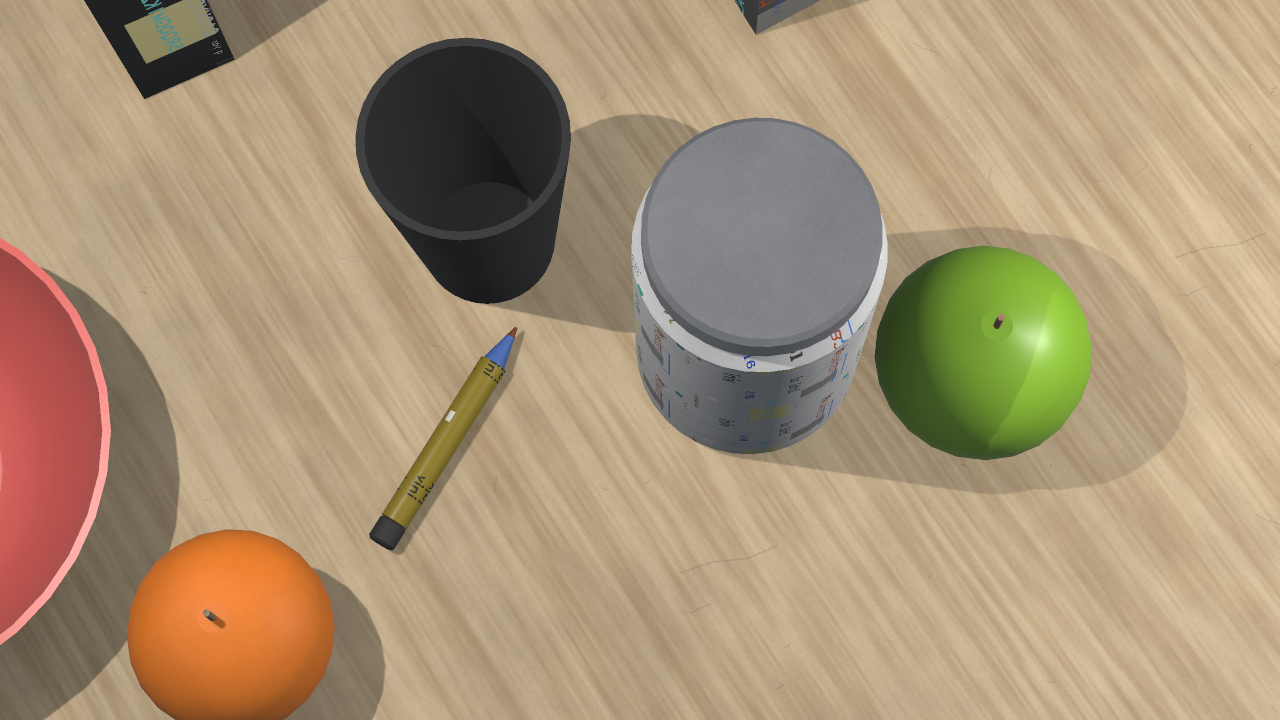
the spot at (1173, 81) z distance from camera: 853 mm
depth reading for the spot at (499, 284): 800 mm
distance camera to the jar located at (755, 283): 682 mm
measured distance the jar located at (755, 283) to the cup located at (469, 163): 181 mm
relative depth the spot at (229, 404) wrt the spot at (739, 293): 141 mm
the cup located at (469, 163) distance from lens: 824 mm
